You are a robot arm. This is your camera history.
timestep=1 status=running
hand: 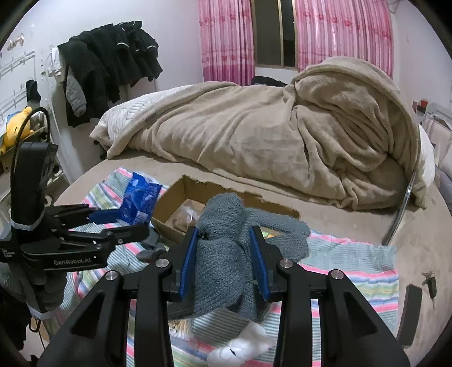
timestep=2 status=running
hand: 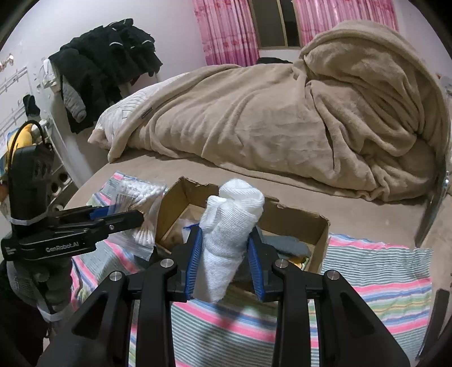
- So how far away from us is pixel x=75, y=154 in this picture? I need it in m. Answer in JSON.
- {"answer_m": 1.209}
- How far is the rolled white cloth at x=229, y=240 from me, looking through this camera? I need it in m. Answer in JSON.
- {"answer_m": 0.109}
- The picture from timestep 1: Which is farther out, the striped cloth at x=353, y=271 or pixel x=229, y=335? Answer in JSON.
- {"answer": "striped cloth at x=353, y=271"}
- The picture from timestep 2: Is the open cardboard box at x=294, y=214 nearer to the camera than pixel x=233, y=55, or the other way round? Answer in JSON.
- {"answer": "open cardboard box at x=294, y=214"}
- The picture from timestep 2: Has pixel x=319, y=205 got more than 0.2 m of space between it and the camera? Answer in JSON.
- {"answer": true}
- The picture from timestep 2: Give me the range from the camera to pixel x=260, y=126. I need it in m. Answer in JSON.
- {"answer_m": 0.362}
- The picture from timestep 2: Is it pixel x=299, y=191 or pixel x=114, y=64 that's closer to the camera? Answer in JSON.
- {"answer": "pixel x=299, y=191"}
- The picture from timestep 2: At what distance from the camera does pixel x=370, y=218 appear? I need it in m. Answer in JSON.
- {"answer_m": 0.266}
